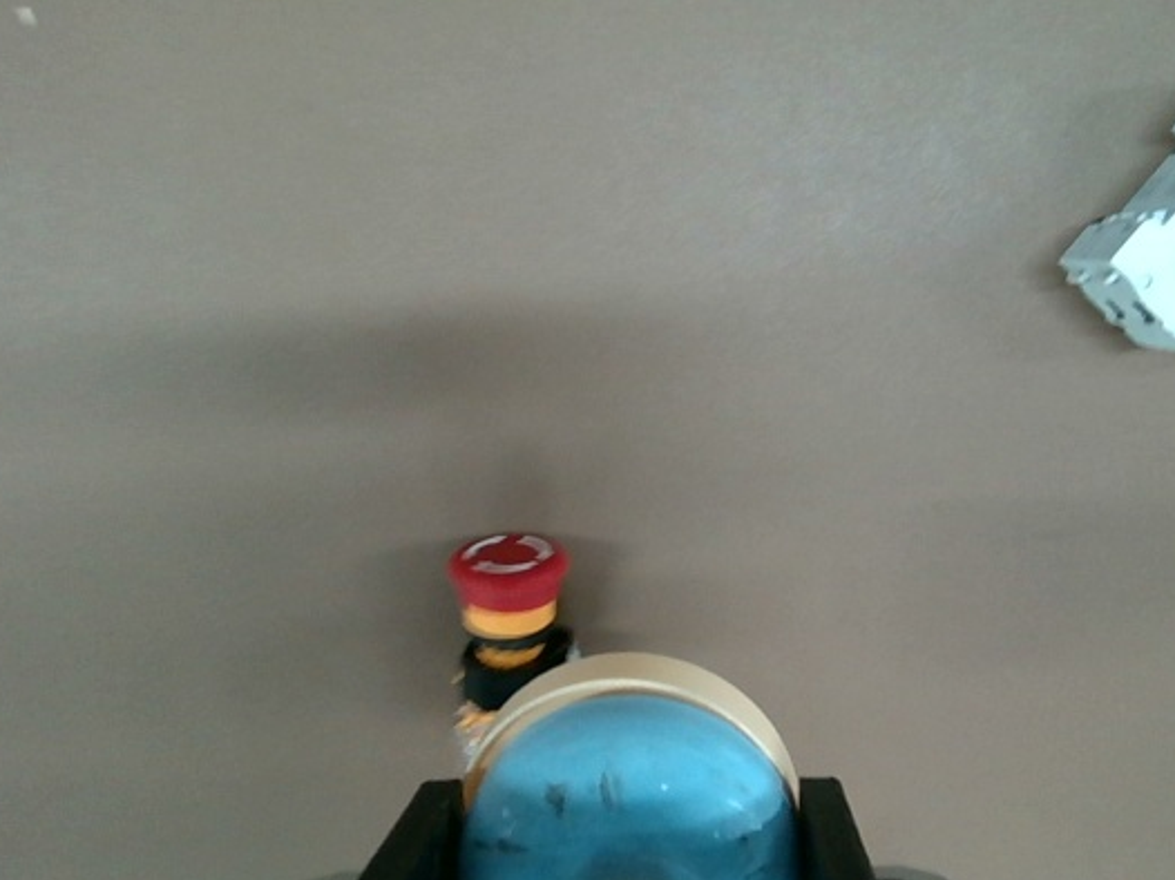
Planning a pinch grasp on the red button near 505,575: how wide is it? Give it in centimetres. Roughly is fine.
Approximately 4 centimetres.

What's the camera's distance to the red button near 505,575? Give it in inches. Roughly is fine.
I'd say 11 inches.

